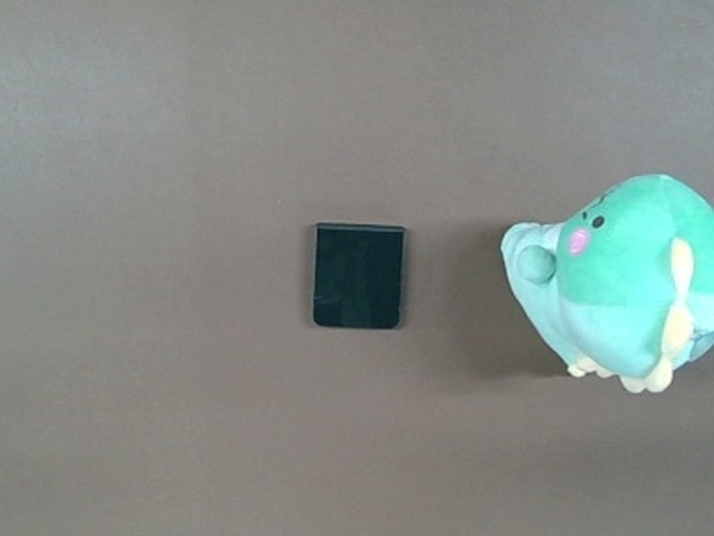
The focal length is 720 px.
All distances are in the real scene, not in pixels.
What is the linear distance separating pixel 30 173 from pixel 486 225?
0.379 metres

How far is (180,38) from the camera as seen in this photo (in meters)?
0.576

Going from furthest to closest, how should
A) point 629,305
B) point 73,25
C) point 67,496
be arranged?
point 67,496
point 73,25
point 629,305

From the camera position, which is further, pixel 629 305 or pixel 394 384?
pixel 394 384

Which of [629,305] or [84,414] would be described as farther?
[84,414]

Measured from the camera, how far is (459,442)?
0.617 m

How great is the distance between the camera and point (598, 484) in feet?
2.046

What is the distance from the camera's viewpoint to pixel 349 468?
0.617 meters

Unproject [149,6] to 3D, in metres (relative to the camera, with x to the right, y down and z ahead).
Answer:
(-0.166, -0.208, 0.573)

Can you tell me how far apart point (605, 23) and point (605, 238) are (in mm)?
233

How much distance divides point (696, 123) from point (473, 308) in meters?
0.231

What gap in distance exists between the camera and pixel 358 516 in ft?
2.040

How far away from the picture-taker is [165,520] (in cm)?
61.8

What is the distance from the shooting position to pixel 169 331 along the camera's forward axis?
0.600 m

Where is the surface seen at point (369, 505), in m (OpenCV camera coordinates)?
(0.011, 0.208, 0.621)

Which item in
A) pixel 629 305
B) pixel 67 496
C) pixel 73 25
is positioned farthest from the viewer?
pixel 67 496

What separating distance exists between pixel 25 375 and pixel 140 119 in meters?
0.241

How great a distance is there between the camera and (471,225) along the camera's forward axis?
59.7 centimetres

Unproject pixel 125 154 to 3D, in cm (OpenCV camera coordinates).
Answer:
(-19.0, -9.2, 58.4)

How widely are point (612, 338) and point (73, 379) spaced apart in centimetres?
43.4

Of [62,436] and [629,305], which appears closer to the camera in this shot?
[629,305]

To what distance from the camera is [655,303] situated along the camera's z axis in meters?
0.420

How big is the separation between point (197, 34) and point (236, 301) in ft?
0.714
